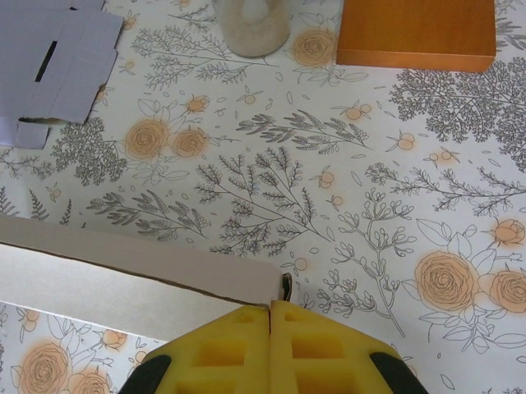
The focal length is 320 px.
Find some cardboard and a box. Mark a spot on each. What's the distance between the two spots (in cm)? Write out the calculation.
Cardboard: at (436, 34), depth ≈ 25.6 cm
Box: at (150, 289), depth ≈ 10.2 cm
Offset in the image plane ≈ 23.7 cm
Depth offset = 25.6 - 10.2 = 15.4 cm
Straight-line distance = √(offset in the image plane² + depth offset²) = √(23.7² + 15.4²) = 28.3 cm
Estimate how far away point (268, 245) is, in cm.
23.8
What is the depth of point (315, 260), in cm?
23.0
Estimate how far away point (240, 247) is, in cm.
24.1
